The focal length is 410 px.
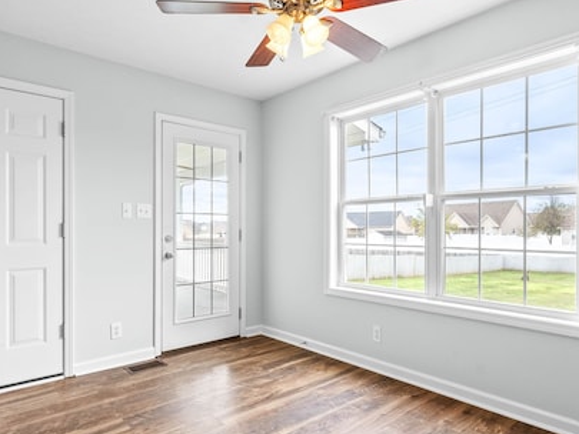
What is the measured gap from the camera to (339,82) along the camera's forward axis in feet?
11.8

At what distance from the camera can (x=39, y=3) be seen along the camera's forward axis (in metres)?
2.55

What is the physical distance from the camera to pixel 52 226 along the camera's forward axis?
3.09 metres

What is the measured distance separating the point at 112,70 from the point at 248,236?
1975 mm

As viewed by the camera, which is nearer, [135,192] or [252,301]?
[135,192]

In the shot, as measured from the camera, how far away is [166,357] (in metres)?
3.58

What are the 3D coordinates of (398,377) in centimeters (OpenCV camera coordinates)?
(83, 122, 306)

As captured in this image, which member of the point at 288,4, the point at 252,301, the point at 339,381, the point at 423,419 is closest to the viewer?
the point at 288,4

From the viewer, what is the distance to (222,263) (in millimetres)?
4151

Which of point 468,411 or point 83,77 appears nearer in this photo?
point 468,411

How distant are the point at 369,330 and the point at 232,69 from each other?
8.20 ft

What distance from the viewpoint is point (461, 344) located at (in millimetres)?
2702

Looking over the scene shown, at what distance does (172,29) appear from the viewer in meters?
2.86

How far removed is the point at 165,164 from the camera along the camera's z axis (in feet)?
12.2

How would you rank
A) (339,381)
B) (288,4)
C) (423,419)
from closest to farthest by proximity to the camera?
1. (288,4)
2. (423,419)
3. (339,381)

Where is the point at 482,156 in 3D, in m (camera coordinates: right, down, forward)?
(1.30, -0.41, 2.73)

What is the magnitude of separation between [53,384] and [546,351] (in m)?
3.31

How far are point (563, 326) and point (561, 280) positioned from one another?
28 centimetres

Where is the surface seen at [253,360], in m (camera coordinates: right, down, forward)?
(-0.31, 1.24, 3.49)

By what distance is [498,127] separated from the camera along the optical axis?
267 centimetres

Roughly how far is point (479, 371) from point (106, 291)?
9.37 ft

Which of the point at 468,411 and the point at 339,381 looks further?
the point at 339,381

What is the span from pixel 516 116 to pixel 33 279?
11.6ft
